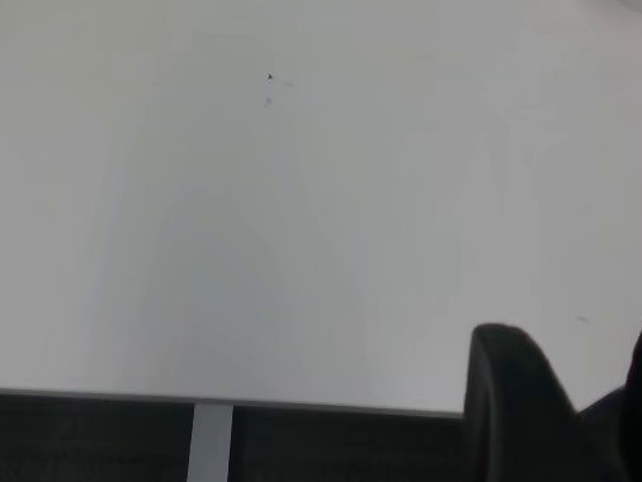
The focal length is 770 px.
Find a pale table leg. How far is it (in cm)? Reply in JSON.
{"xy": [211, 442], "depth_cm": 115.9}
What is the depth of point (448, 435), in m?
1.18
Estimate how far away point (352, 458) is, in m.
1.17
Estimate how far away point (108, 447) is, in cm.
117.2
